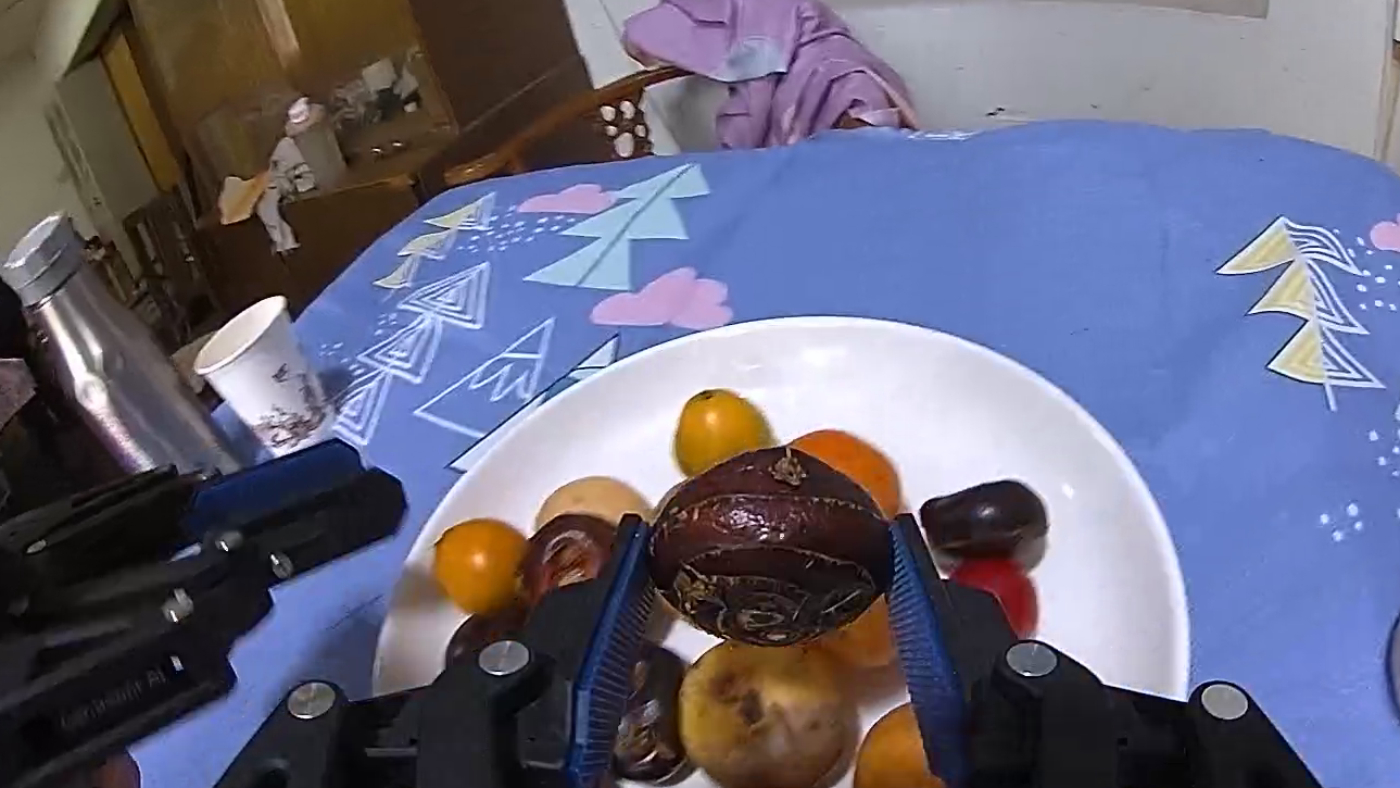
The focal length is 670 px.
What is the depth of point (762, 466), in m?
0.11
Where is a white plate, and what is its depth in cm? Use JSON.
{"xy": [985, 382], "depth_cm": 23.7}
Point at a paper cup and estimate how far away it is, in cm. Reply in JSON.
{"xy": [263, 371], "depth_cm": 30.3}
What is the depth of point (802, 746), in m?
0.15
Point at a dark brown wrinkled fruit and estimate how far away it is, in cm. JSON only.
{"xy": [768, 558], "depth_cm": 10.4}
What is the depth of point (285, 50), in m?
1.09
